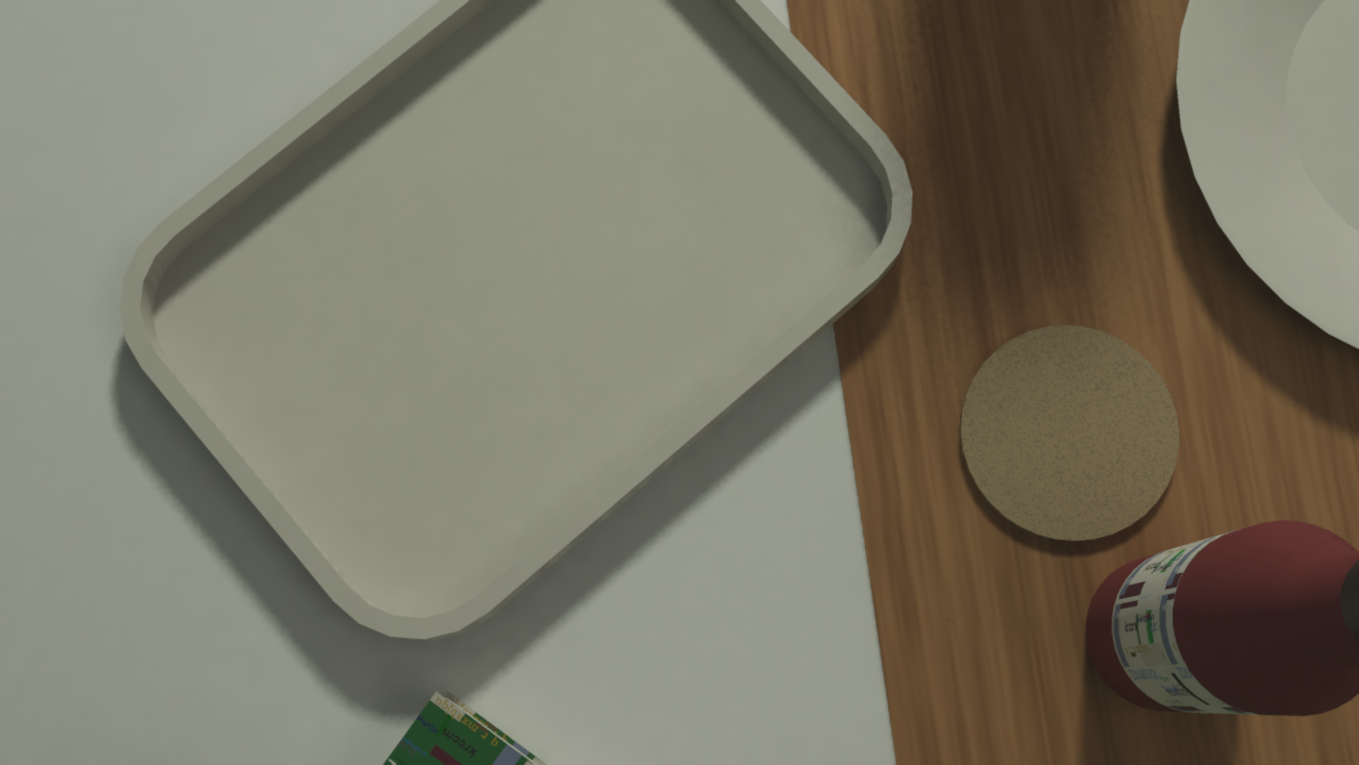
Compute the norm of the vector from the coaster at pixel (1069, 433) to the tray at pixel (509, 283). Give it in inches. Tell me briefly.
It's about 9.1 inches.
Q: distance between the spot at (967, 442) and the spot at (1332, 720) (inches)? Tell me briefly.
Straight line: 6.9 inches.
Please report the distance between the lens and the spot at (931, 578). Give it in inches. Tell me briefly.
Looks like 25.6 inches.
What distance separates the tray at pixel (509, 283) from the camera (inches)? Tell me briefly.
About 26.3 inches from the camera.
